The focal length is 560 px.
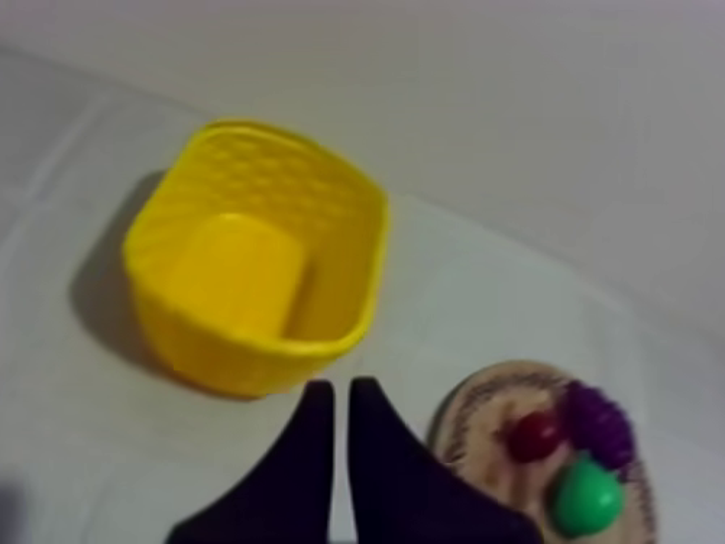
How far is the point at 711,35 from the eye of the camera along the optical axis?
54.2cm

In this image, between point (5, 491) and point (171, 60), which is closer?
point (5, 491)

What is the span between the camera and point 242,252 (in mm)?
552

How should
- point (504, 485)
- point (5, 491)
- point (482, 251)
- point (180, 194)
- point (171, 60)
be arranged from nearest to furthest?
point (5, 491) < point (180, 194) < point (504, 485) < point (171, 60) < point (482, 251)

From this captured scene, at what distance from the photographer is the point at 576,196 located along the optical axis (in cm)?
71.8

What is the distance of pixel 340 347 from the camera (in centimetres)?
39.3

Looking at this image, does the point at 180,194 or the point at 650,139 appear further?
the point at 650,139

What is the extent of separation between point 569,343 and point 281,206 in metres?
0.412

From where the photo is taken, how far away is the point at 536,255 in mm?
783

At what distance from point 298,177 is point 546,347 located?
372 millimetres

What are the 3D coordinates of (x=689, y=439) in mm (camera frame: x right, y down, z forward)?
(491, 246, 705)

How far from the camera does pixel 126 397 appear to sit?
16.36 inches

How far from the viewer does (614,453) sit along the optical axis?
21.68 inches

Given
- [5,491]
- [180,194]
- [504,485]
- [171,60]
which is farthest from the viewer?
[171,60]

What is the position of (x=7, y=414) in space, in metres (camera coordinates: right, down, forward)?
(-0.272, 0.110, 0.358)

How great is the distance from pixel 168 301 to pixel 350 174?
24.0cm

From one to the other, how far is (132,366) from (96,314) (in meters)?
0.058

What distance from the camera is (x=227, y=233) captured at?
1.828 feet

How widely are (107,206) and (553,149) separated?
1.738 ft

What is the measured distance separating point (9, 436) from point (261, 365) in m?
0.206

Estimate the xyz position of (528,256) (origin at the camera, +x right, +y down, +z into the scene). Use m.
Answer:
(0.236, -0.022, 0.771)

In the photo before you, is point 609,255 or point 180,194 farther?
point 609,255

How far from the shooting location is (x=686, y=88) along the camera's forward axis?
1.953 ft
